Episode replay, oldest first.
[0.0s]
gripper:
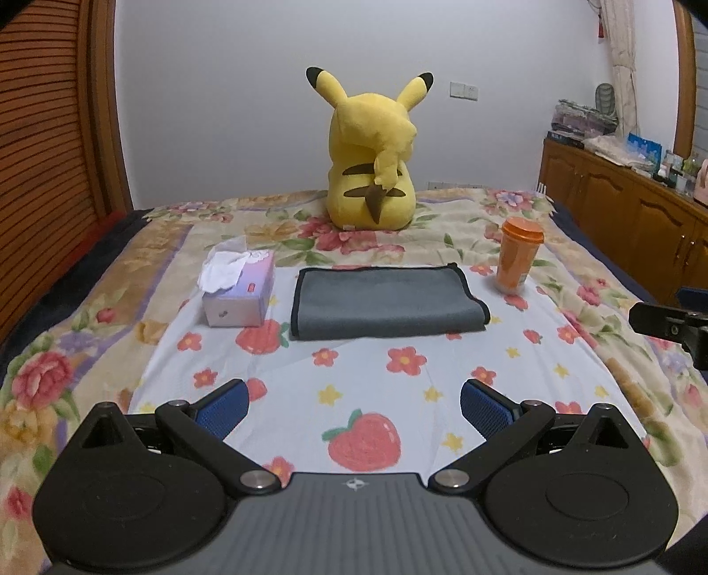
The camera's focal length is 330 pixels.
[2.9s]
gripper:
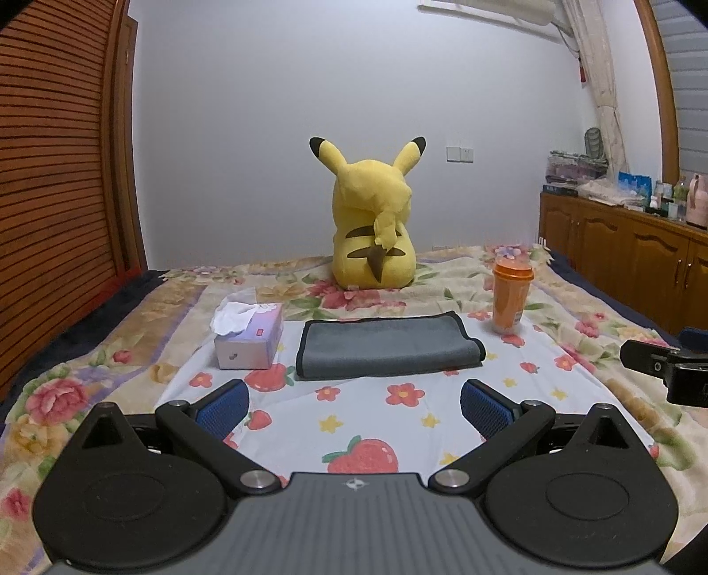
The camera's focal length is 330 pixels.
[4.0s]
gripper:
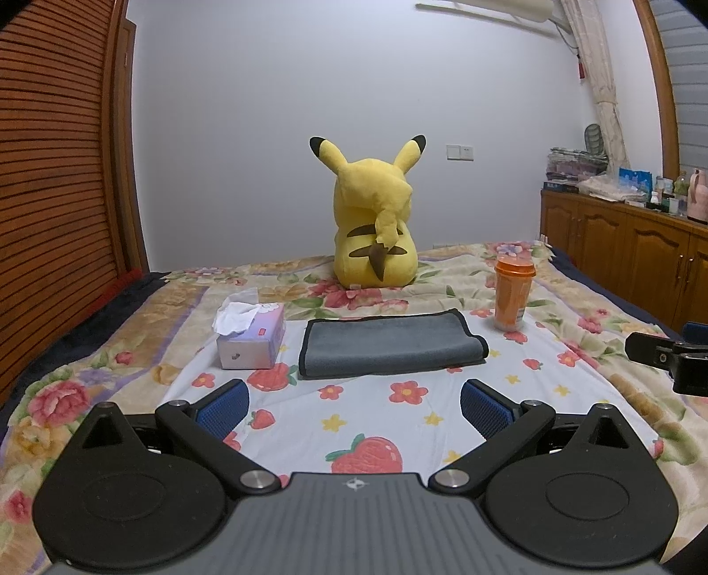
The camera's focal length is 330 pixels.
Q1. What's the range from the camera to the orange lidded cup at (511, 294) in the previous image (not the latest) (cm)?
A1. The depth of the orange lidded cup at (511, 294) in the previous image (not the latest) is 57.2 cm.

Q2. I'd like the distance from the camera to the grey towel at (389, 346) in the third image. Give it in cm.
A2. As far as I can tell, the grey towel at (389, 346) in the third image is 54.6 cm from the camera.

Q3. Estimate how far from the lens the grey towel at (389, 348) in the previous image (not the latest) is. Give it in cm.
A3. Along the camera's viewing axis, the grey towel at (389, 348) in the previous image (not the latest) is 54.8 cm out.

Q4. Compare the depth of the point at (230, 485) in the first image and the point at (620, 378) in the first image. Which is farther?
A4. From the camera's viewpoint, the farther of the point at (230, 485) in the first image and the point at (620, 378) in the first image is the point at (620, 378) in the first image.

